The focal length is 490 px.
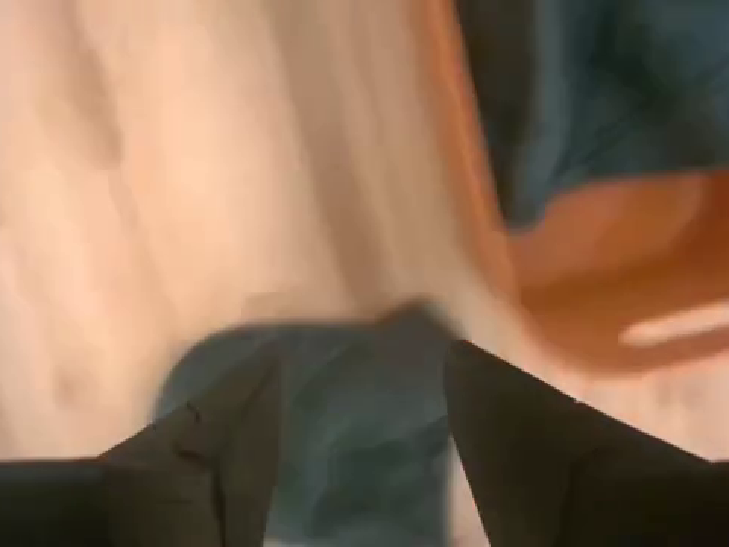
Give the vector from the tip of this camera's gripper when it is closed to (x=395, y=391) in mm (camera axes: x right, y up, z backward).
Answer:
(16, -50, -180)

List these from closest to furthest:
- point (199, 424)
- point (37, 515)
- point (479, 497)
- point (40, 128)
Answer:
point (37, 515), point (199, 424), point (479, 497), point (40, 128)

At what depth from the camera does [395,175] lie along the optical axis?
1.053 ft

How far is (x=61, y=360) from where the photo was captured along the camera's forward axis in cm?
32.0

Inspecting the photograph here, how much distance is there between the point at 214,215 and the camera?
31.5cm

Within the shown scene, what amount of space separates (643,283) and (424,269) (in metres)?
0.13

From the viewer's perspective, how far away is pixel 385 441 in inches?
11.98

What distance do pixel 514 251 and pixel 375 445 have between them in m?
0.15

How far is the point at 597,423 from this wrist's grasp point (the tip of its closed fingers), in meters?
0.05

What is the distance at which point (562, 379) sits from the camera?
34.4cm

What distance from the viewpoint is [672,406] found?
353 mm

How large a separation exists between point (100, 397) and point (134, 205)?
5.33 inches

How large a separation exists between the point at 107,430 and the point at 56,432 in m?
0.04

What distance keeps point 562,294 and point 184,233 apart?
0.810 ft

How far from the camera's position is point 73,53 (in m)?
0.29

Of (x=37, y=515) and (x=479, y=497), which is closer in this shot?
(x=37, y=515)

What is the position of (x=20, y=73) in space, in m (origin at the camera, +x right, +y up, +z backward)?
(-0.217, 0.126, -0.292)

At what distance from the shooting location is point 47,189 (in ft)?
0.99

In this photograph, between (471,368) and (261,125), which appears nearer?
(471,368)

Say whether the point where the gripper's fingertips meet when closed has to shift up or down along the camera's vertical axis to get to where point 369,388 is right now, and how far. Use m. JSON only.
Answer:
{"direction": "down", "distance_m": 0.048}

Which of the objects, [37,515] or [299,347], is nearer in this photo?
[37,515]

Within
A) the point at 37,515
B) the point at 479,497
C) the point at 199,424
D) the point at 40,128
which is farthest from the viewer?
the point at 40,128

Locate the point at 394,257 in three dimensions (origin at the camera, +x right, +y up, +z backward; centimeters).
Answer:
(1.9, 1.0, -32.9)

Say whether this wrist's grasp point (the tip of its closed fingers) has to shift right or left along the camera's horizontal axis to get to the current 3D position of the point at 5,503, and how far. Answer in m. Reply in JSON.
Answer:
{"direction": "left", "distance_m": 0.027}

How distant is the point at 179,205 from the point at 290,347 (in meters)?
0.12

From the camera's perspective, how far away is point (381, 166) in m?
0.32

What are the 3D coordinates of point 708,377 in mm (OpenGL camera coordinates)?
(233, -71, -351)
